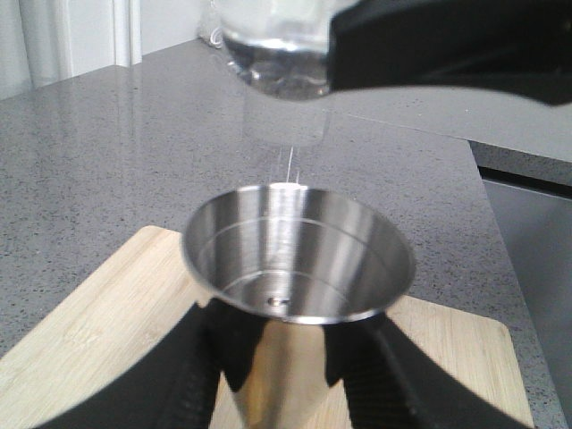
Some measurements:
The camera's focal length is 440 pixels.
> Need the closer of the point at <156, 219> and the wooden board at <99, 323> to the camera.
The wooden board at <99, 323>.
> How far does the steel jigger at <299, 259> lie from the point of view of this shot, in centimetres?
11.9 centimetres.
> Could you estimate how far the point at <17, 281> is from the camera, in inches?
12.0 inches.
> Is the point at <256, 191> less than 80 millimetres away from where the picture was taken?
No.
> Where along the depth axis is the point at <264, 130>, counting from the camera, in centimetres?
63.5 centimetres.
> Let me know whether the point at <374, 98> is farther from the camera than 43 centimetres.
Yes.
